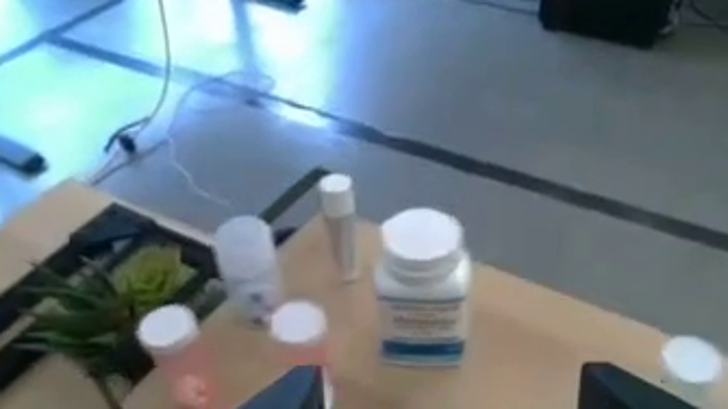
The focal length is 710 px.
**Question:** Which of the two gets the larger horizontal pixel coordinate, the white bottle at (x=422, y=268) or the pink bottle at (x=168, y=333)? Format: JSON
**Answer:** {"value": "the white bottle"}

**Question:** Scanning upward from the bottom edge of the image, which of the pink bottle at (x=168, y=333) or the white bottle at (x=422, y=268) do you hit first? Format: JSON
**Answer:** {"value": "the pink bottle"}

**Question:** If a robot used the white bottle at (x=422, y=268)'s position as its estimate of where the pink bottle at (x=168, y=333) is, which way would that estimate be off in the image, right or left? Format: JSON
**Answer:** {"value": "right"}

